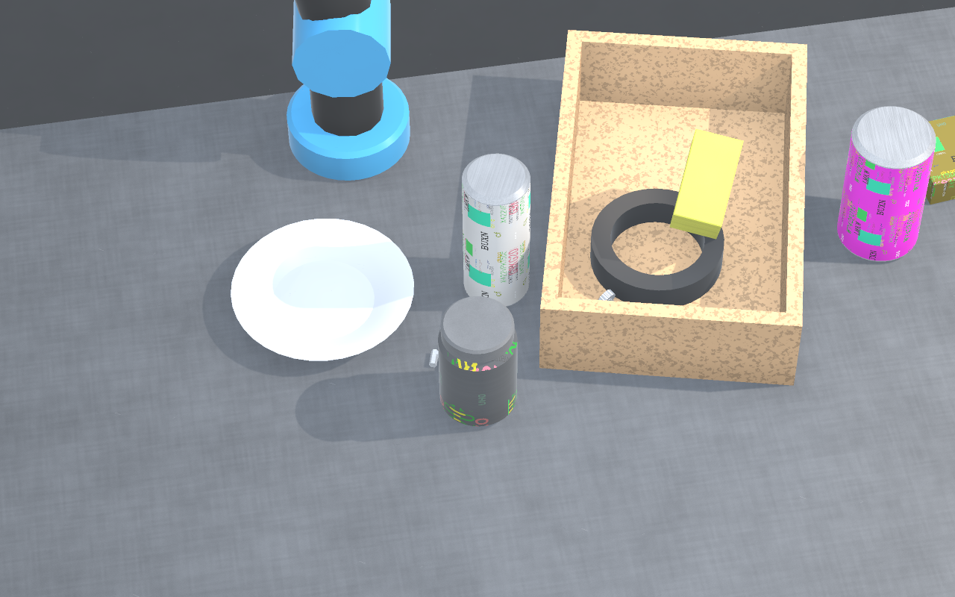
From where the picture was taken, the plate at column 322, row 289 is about 2.07 metres away.
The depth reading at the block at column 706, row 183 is 2.02 metres.
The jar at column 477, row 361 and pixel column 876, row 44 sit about 0.55 metres from each other.
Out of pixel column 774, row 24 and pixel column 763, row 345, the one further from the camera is pixel column 774, row 24.
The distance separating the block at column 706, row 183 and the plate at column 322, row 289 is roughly 0.32 metres.
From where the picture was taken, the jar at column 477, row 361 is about 1.92 metres away.
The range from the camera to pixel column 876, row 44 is 2.24 metres.
